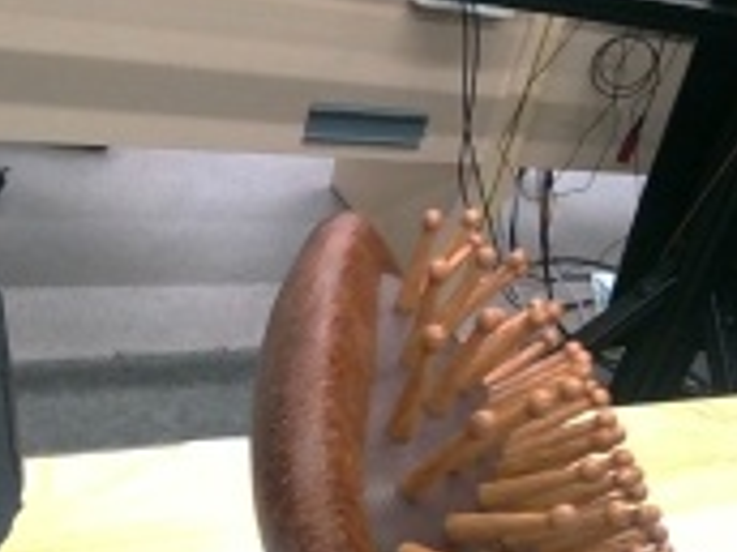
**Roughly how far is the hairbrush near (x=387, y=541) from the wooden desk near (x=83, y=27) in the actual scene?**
Roughly 126 cm

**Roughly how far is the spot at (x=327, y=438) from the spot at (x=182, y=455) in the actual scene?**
Roughly 33 cm

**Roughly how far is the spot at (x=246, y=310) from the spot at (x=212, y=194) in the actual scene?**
Roughly 43 cm

